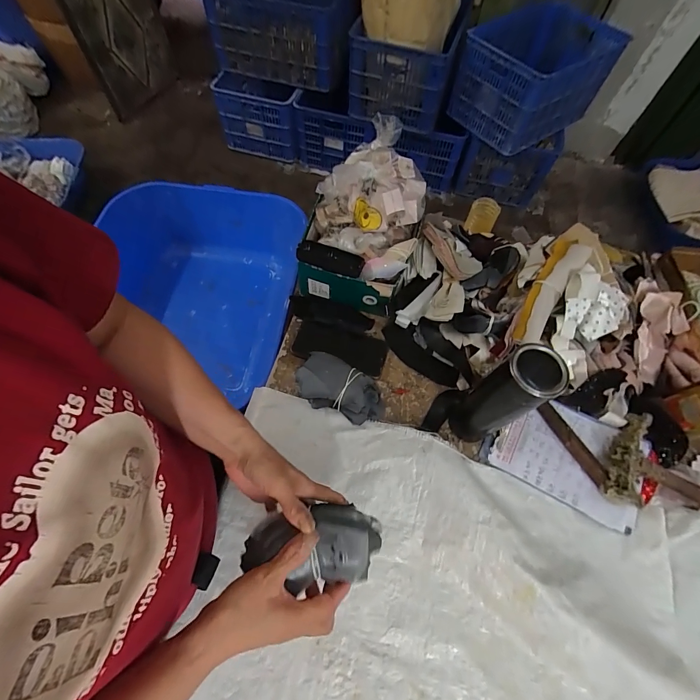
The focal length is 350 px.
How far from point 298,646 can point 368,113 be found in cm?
183.8

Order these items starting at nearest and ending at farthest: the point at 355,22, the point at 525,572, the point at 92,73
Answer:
the point at 525,572 < the point at 355,22 < the point at 92,73

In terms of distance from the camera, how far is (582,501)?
1.685 ft

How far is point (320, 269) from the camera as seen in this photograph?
1.908 feet

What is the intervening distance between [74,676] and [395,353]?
20.67 inches

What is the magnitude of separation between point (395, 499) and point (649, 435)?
414 millimetres

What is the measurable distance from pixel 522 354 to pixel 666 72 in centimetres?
256.2

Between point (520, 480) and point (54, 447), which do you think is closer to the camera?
point (54, 447)

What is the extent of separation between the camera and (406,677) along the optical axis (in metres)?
0.422

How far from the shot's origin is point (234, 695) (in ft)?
1.332

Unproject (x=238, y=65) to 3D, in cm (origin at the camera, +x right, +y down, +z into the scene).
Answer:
(-50.1, -127.4, 155.5)

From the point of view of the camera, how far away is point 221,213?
3.099ft

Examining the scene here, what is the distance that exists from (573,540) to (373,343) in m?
0.418

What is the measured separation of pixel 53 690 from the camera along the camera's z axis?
16.9 cm

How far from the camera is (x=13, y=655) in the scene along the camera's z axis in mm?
154

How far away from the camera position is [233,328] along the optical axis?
93.2 centimetres

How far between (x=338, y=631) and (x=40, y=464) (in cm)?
42.7

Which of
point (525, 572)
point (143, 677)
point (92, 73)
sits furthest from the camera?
point (92, 73)

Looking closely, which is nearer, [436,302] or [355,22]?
[436,302]

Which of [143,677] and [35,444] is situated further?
[143,677]

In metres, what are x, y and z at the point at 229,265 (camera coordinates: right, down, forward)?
(-0.351, -0.244, 1.007)

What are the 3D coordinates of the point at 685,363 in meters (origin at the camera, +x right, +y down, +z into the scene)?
(0.511, 0.020, 0.528)

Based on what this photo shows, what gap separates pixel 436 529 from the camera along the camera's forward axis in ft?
1.603
